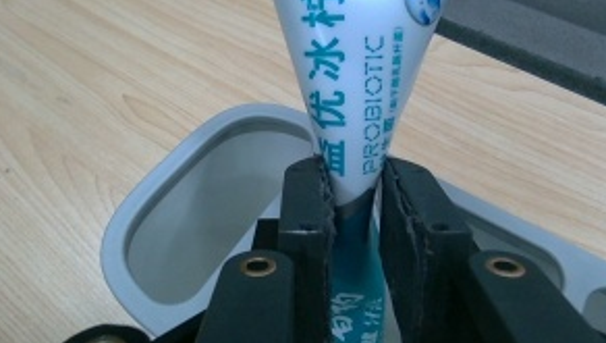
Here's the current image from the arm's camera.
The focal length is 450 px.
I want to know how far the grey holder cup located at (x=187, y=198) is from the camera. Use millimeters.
around 147 millimeters
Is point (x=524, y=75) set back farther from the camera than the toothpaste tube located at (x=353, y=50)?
yes
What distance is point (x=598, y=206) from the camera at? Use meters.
around 0.258 meters
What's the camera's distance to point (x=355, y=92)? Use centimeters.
around 7.9 centimeters
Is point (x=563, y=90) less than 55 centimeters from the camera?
yes
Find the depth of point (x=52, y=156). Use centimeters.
around 26.8 centimeters
